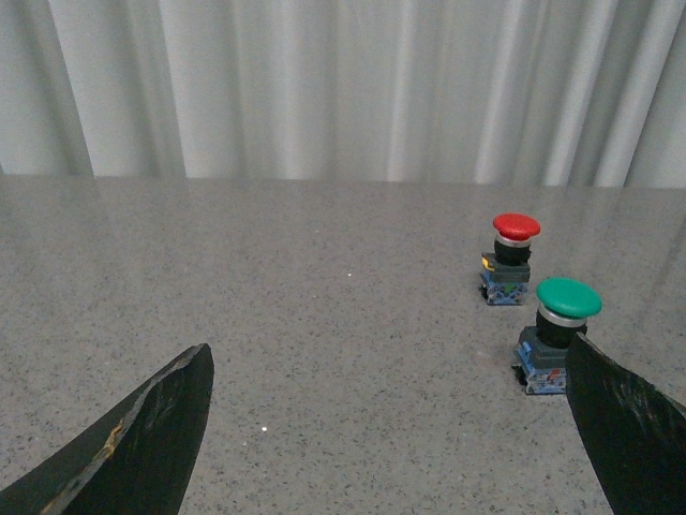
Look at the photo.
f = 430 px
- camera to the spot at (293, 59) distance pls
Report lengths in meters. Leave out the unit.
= 0.603
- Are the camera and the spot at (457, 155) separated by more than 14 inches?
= yes
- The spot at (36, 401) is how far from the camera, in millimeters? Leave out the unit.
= 282
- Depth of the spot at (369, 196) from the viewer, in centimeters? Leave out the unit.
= 61.8
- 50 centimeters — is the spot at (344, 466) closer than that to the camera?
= yes
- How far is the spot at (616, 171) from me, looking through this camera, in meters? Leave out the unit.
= 0.673
